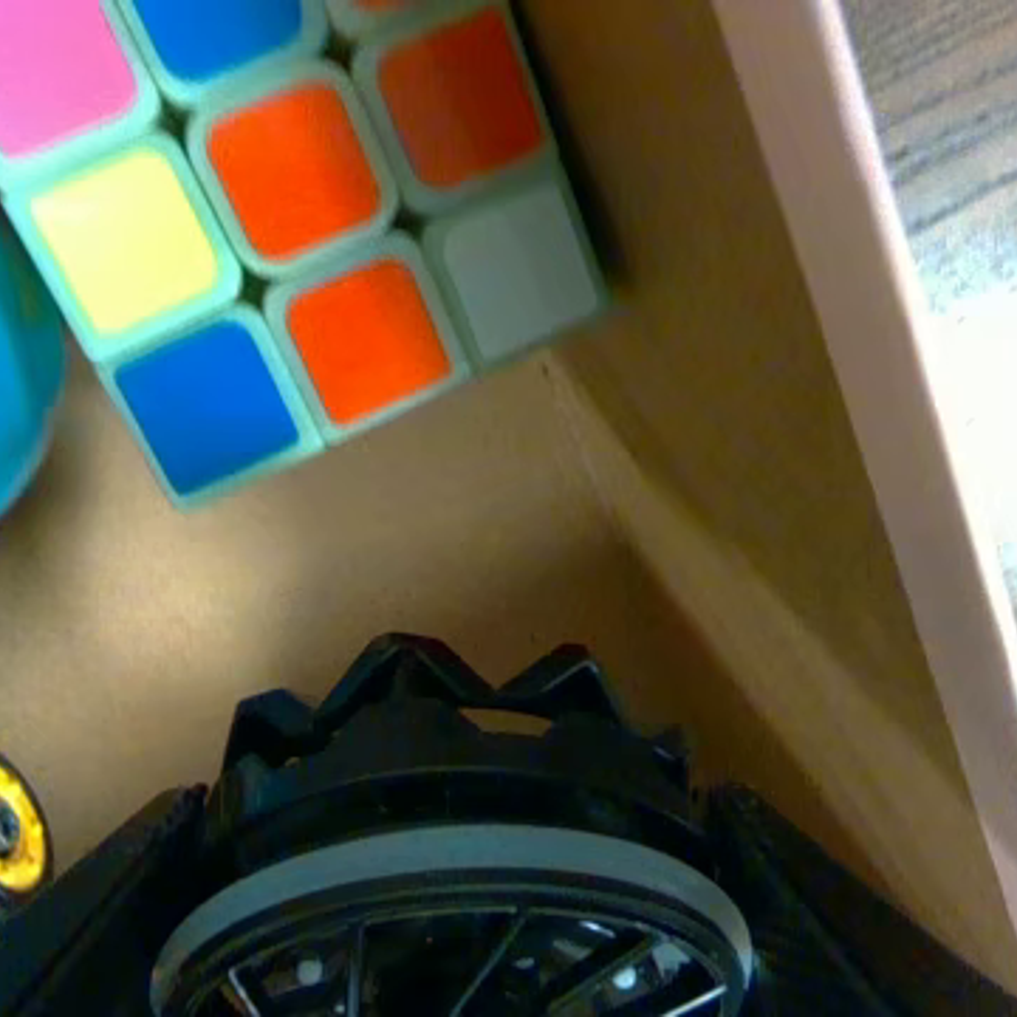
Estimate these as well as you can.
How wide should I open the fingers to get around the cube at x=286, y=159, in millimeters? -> ~18mm.
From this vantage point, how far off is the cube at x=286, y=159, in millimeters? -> ~93mm.
